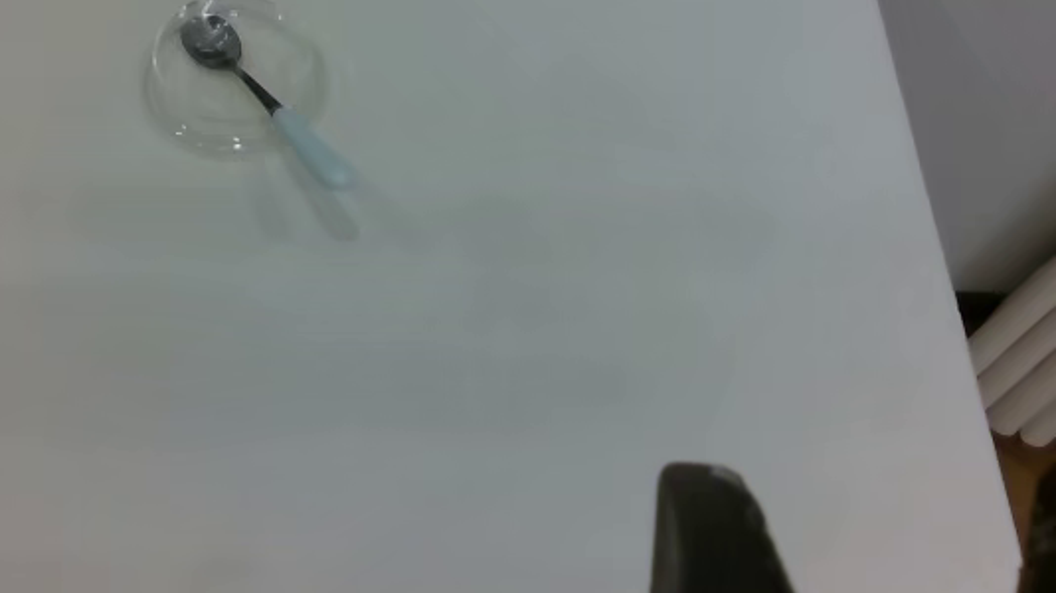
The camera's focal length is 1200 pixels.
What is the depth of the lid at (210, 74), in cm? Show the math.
Physical size: about 8.3 cm
Edges: (147, 74), (325, 74)
Size in pixels = 325 - 147 = 178 px
Depth = focal length * physical size / size in pixels = 1200 * 8.3 / 178 = 56.0 cm
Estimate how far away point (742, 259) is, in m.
0.536
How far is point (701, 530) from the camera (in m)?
0.107
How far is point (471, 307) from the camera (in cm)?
51.6
